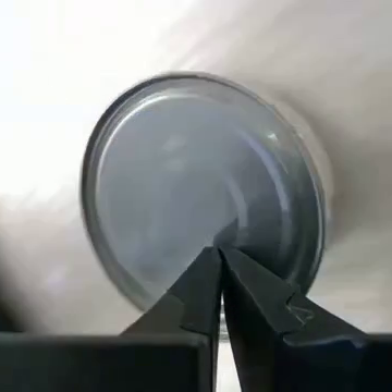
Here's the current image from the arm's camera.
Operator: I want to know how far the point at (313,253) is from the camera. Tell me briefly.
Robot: 4.1 inches from the camera.
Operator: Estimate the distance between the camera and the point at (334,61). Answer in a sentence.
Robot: That's 4.4 inches.
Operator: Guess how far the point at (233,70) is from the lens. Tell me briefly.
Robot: 5.0 inches or so.
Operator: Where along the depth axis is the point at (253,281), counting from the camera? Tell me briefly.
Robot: 3.1 inches or so.
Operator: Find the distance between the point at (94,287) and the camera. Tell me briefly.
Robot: About 7.9 inches from the camera.
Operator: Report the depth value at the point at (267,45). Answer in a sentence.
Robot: It's roughly 4.7 inches from the lens.
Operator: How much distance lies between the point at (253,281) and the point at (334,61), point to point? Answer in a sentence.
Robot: It comes to 3.0 inches.
